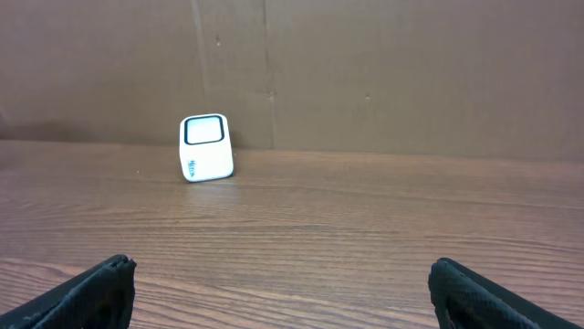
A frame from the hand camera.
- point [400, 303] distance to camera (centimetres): 29.1
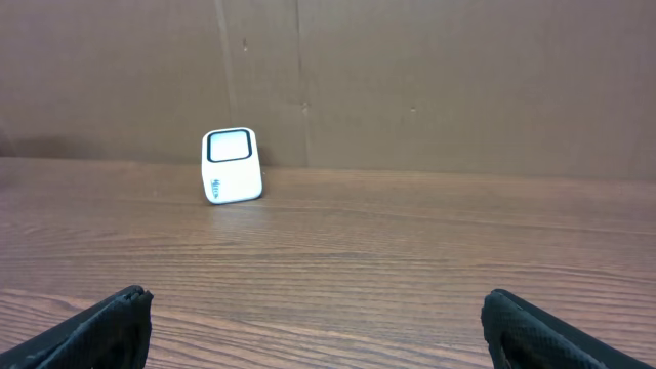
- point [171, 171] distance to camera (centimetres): 66.8
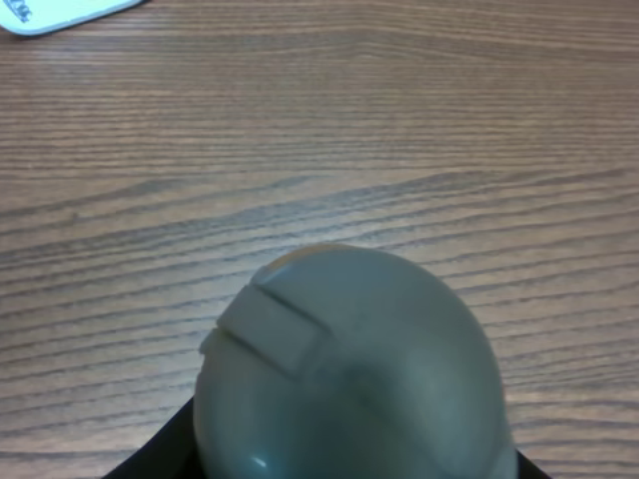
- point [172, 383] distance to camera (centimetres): 19.6
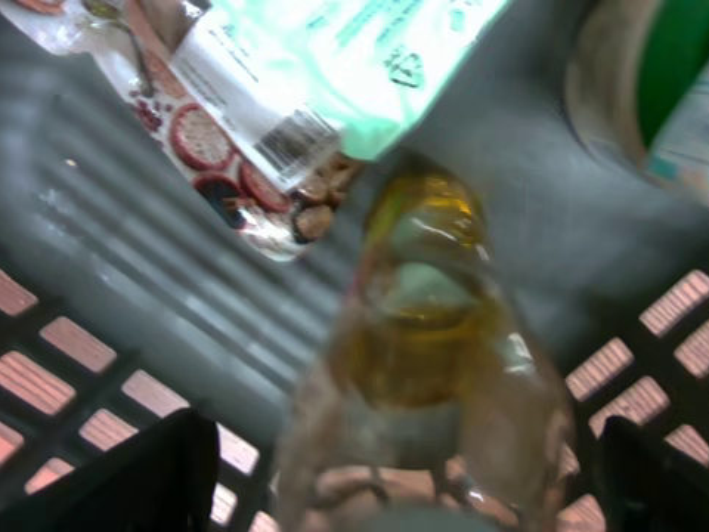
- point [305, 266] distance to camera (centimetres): 19.4
